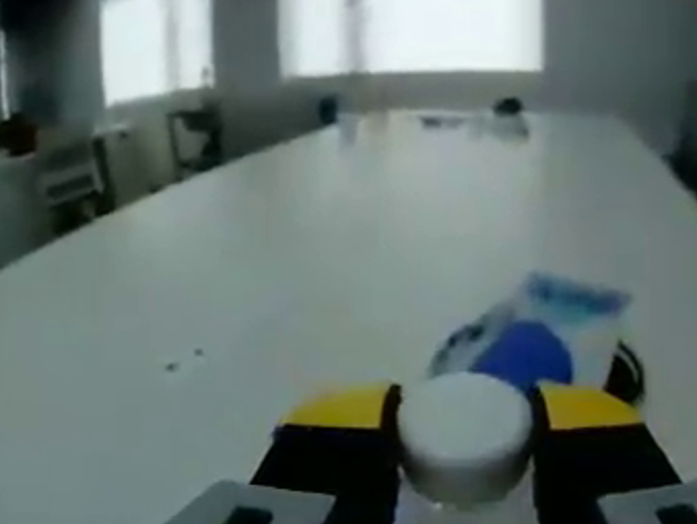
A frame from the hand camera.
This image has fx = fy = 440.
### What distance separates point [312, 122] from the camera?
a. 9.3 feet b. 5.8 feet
a

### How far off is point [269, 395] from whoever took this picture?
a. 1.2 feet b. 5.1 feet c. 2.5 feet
a

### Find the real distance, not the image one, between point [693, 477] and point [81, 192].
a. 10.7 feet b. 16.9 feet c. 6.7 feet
a

